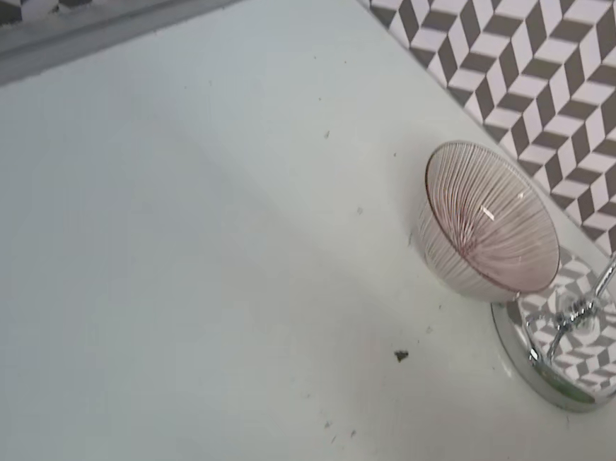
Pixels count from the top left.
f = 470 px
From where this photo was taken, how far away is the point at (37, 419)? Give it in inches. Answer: Around 9.1 inches.
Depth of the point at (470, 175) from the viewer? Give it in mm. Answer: Looks like 396 millimetres.
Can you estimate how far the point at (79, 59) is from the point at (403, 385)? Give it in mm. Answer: About 274 millimetres.
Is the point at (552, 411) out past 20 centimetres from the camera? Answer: Yes
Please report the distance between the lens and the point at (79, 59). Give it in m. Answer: I'd say 0.361 metres.
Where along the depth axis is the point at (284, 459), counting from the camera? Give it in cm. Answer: That's 25.0 centimetres.
